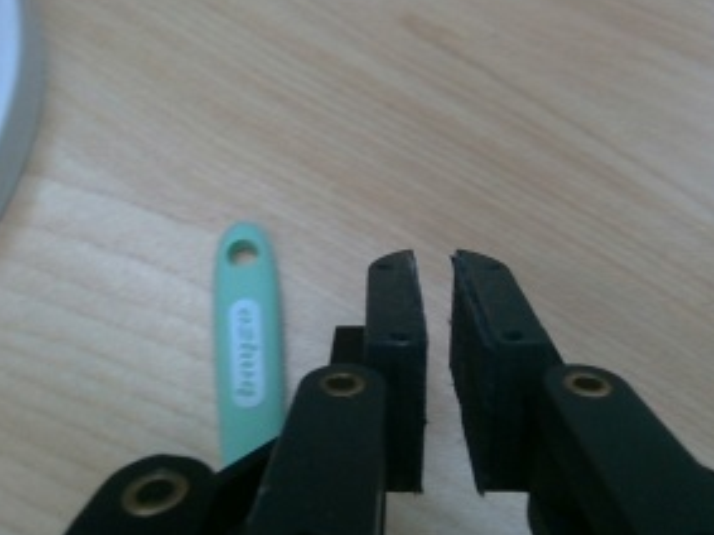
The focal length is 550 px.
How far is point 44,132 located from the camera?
0.492 ft

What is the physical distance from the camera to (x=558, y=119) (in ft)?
0.525

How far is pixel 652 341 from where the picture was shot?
0.135 metres

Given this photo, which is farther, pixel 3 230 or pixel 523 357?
pixel 3 230

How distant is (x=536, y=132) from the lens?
0.158 metres

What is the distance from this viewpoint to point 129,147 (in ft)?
0.492

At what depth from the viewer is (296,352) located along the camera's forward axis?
5.17 inches

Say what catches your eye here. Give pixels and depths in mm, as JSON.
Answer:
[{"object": "slim mint-green handle", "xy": [245, 339], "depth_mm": 129}]

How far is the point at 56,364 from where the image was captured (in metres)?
0.128

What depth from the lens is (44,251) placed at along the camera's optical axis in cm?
13.8

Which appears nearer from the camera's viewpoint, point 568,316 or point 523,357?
point 523,357

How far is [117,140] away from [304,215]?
0.181 ft

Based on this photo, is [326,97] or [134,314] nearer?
[134,314]

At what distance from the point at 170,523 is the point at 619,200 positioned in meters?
0.140

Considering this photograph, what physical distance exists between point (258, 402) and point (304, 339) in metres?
0.018

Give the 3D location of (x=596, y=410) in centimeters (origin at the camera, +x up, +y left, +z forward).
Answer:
(-1.7, -2.9, 6.4)

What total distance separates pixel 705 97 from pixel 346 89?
113mm

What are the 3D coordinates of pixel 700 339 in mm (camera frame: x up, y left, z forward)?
(-19, -89, 136)
